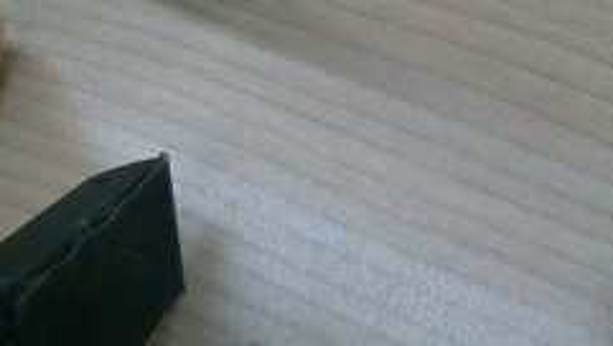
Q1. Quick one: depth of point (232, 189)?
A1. Around 4.2 inches

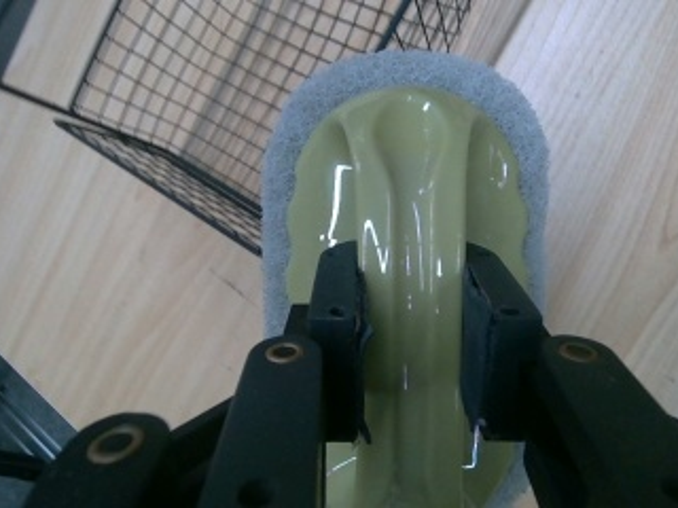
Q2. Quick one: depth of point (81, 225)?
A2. Around 13.5 inches

